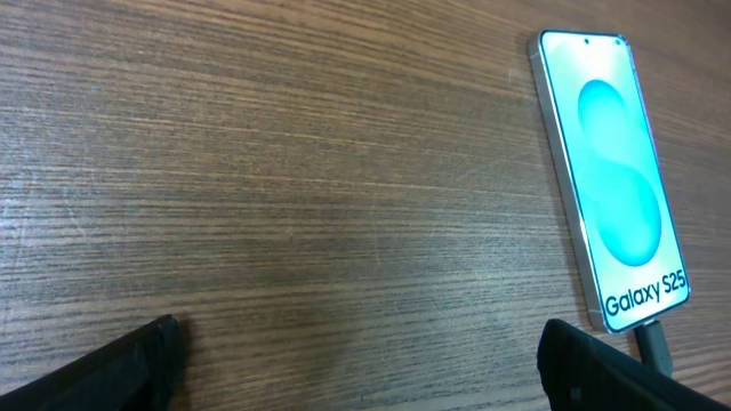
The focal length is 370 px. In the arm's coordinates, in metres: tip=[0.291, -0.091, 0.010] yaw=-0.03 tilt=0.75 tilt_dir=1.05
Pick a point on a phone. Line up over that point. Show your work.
Phone: at (635, 283)
Going straight down, the gripper lands at: (329, 325)
Gap right in the image ~ 0.150 m
Gap up in the image ~ 0.013 m
Image right, in the arm's axes = (cos(yaw), sin(yaw)) = (cos(-0.03), sin(-0.03)) = (1.000, -0.030)
Image up, in the arm's axes = (-sin(yaw), cos(yaw)) = (0.030, 1.000)
Move = gap right * image right + gap up * image up = 0.150 * (1.000, -0.030) + 0.013 * (0.030, 1.000) = (0.150, 0.009) m
New position = tip + move = (0.291, -0.091) + (0.150, 0.009) = (0.441, -0.082) m
Distance to move = sqrt(0.150**2 + 0.009**2) = 0.150 m
Lined up already (within 0.02 m)? 0.150 >= 0.02, so no
